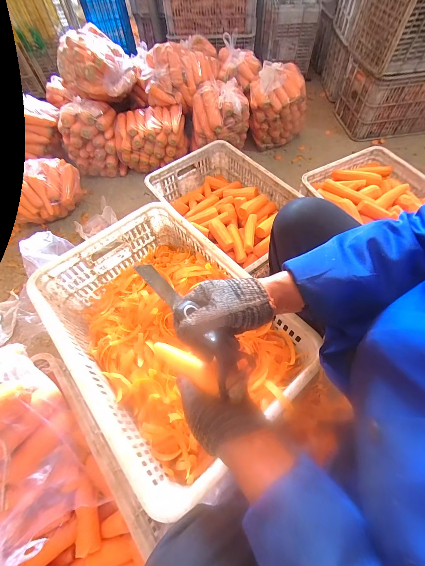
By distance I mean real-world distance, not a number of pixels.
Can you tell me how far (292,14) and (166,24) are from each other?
2.708 ft

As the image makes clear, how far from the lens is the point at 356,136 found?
1.30 m

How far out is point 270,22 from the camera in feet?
5.08

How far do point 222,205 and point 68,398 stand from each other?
72.4cm

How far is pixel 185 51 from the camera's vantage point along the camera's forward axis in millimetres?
1175

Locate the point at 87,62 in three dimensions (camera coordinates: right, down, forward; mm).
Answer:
(-548, -969, 1083)

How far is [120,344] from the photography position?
24.58 inches

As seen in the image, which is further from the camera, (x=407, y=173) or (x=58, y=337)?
(x=407, y=173)

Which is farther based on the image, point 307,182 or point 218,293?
point 307,182

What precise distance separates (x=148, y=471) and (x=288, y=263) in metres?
0.45

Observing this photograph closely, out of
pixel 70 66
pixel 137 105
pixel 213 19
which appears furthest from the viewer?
pixel 213 19

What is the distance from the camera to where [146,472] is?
433 mm

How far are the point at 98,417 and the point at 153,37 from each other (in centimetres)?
245.5

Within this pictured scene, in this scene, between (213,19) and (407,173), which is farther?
(213,19)

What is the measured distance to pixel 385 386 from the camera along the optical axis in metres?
0.24

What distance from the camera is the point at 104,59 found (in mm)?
1090

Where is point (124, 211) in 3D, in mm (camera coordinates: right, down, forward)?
(-402, -325, 1124)

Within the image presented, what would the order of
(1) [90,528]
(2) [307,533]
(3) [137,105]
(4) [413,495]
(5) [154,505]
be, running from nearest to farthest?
1. (4) [413,495]
2. (2) [307,533]
3. (5) [154,505]
4. (1) [90,528]
5. (3) [137,105]

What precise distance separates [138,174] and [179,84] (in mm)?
461

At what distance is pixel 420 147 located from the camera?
1.26 meters

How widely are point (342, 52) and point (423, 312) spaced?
6.067 feet

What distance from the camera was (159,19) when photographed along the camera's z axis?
163.8cm

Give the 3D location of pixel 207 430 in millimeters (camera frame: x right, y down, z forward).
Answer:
(-6, 166, 277)
